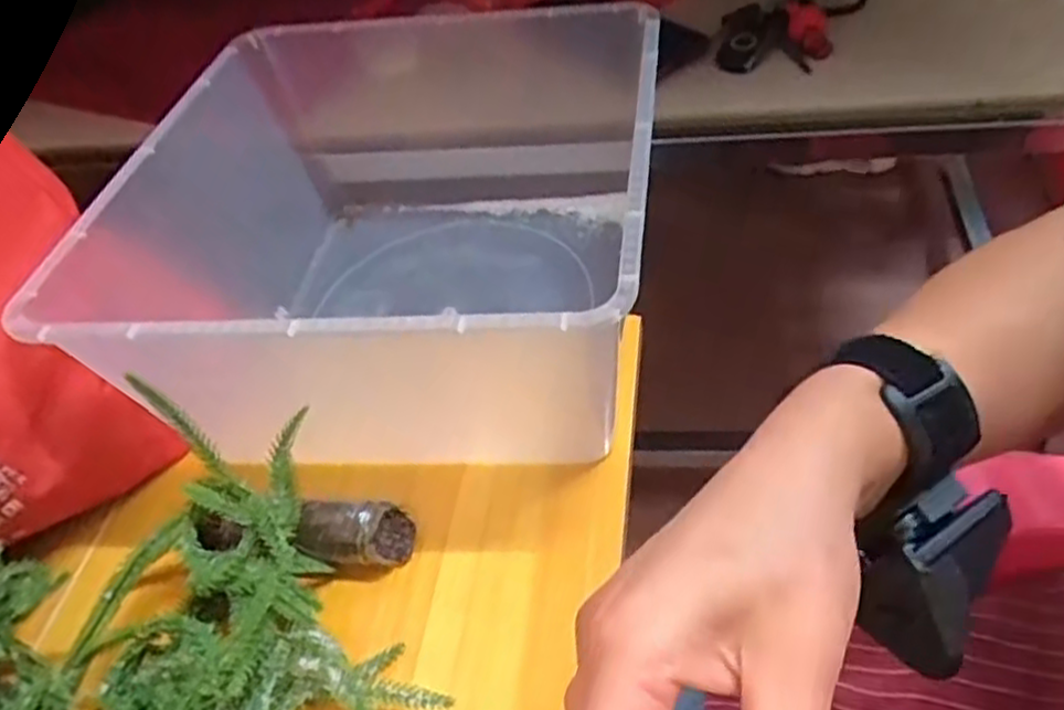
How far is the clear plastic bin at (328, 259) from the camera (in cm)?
49.6
